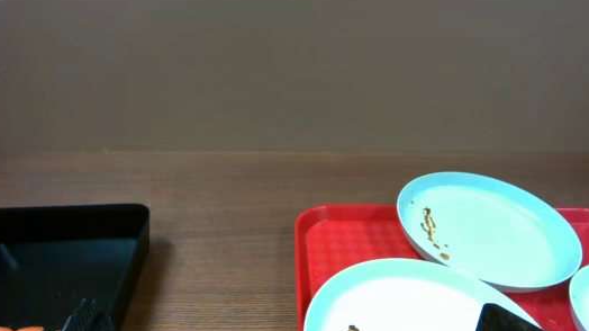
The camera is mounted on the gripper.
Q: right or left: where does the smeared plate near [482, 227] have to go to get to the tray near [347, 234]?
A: left
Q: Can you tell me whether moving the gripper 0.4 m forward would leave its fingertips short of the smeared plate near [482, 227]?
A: no
